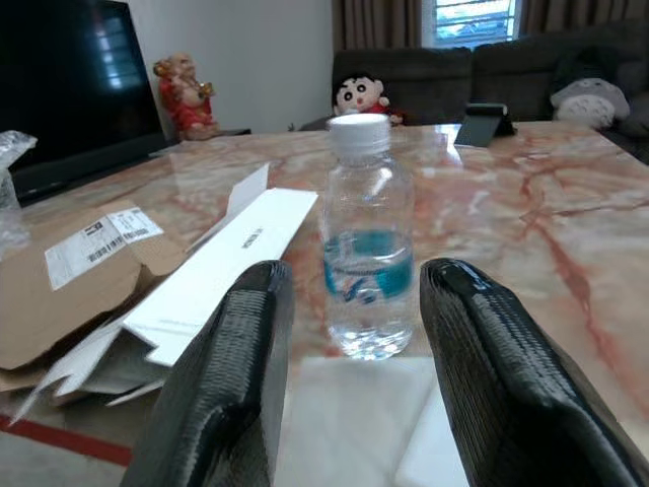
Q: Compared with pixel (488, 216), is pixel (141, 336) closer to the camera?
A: Yes
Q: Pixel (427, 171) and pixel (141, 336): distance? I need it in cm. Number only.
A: 47.2
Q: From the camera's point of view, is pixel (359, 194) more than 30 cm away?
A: No
